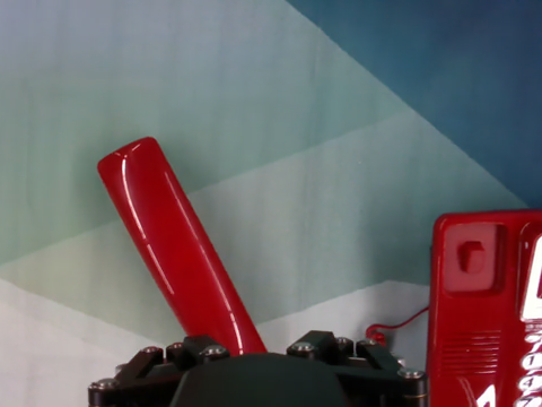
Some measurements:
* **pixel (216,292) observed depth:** 37.2 centimetres.
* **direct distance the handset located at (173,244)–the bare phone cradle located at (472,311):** 22.2 centimetres.
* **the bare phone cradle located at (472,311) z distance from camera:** 37.4 centimetres.
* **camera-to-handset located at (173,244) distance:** 36.5 centimetres.
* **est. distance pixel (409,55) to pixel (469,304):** 19.4 centimetres.
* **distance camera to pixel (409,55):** 40.3 centimetres.
